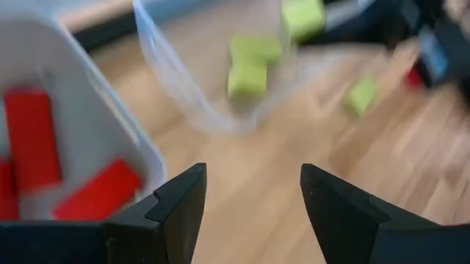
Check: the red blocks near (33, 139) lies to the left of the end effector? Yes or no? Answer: Yes
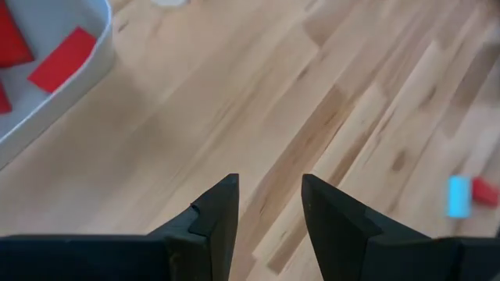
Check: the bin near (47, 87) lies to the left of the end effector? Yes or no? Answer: Yes
